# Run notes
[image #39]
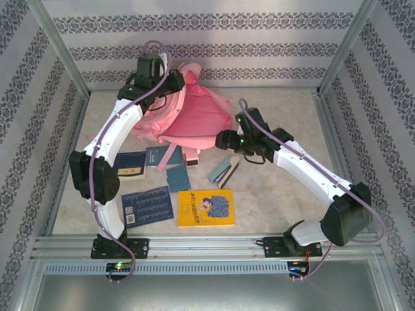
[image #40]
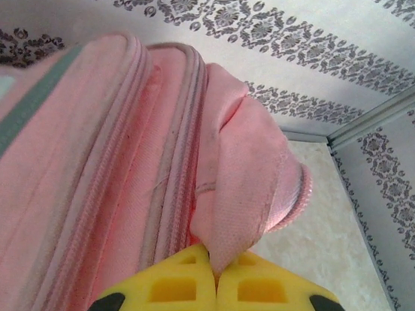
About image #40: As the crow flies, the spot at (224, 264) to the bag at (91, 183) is 6.3 centimetres.
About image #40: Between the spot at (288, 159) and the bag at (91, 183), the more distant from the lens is the bag at (91, 183).
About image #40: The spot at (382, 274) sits 69.6 centimetres from the camera.
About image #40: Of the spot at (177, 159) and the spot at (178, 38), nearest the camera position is the spot at (177, 159).
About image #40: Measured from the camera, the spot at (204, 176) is 9.1 centimetres away.
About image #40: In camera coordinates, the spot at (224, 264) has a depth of 7.6 centimetres.
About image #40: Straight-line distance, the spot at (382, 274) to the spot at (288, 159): 78.3 centimetres.
